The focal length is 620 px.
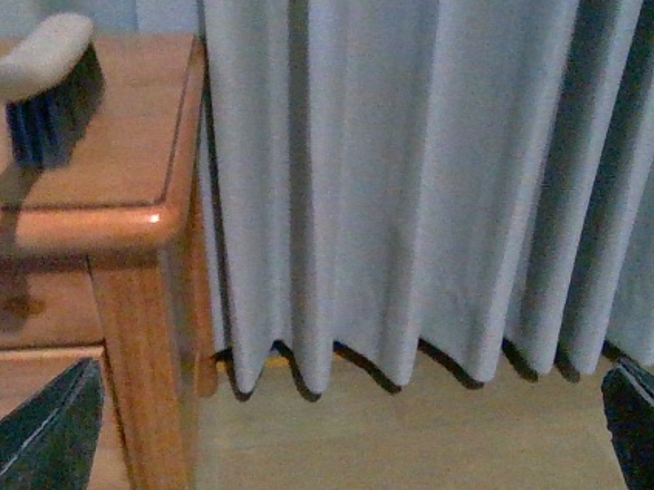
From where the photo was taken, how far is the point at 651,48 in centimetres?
70.8

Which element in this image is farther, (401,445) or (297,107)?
(401,445)

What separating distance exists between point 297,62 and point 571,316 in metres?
0.577

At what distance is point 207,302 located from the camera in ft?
2.695

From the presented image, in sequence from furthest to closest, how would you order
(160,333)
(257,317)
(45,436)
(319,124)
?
(257,317) → (319,124) → (160,333) → (45,436)

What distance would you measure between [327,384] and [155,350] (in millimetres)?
594

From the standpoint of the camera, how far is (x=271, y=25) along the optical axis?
666 millimetres

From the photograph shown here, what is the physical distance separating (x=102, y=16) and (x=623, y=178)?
0.654m

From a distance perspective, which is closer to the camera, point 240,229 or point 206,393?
point 240,229

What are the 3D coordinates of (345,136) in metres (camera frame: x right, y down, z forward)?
(0.022, -0.134, 0.764)

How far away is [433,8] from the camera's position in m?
0.658

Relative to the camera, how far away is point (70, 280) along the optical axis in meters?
0.345

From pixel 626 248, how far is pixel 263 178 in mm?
555

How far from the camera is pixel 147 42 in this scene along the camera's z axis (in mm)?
628

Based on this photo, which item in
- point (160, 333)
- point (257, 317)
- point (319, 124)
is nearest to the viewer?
point (160, 333)

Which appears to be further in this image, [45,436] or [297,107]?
[297,107]

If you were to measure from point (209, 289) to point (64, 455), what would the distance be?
739 mm

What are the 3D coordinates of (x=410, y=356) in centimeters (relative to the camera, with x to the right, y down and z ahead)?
(12.4, 16.7, 92.9)

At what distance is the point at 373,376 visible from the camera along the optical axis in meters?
1.029

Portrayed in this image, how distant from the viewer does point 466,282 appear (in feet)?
2.951

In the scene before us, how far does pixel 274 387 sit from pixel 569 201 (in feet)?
1.741

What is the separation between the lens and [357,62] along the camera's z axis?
722 millimetres

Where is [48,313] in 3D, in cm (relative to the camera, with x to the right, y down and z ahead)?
(-16.4, 4.0, 35.5)
